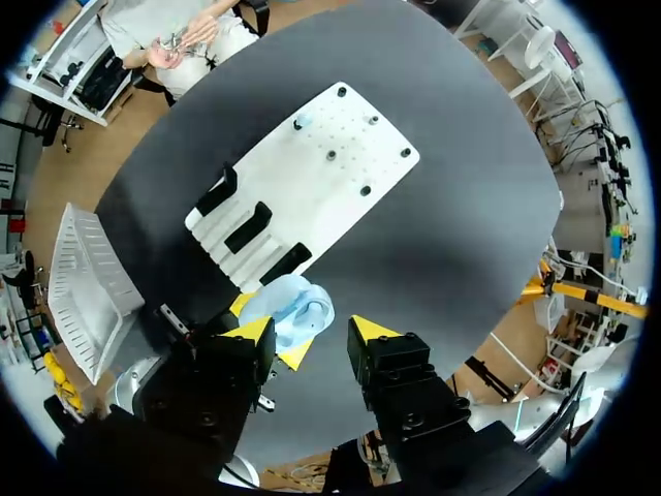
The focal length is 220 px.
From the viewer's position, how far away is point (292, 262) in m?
0.238

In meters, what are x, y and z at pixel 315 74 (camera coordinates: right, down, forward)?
(-0.005, -0.248, 0.258)

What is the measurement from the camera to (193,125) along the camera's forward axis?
0.845 feet

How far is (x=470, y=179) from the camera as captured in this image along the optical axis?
272mm

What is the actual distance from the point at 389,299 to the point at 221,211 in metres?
0.248

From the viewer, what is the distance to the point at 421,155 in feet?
0.878

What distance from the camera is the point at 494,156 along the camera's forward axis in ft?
0.891

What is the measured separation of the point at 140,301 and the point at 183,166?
0.227 metres

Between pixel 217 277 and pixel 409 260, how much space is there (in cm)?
25.8

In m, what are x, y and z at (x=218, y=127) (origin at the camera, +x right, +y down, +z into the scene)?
(-0.143, -0.162, 0.259)

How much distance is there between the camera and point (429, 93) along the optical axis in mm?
263

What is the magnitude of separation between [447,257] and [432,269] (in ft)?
0.102

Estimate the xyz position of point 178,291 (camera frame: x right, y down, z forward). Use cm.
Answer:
(-20.7, 7.5, 26.8)

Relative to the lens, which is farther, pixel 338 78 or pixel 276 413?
pixel 276 413

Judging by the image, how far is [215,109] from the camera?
25.7 centimetres

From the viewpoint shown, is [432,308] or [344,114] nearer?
[344,114]

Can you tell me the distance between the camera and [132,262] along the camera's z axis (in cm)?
26.4

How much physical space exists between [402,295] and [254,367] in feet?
0.794

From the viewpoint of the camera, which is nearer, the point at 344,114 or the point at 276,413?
the point at 344,114

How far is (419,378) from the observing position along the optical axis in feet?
0.228

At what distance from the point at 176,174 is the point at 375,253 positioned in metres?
0.303
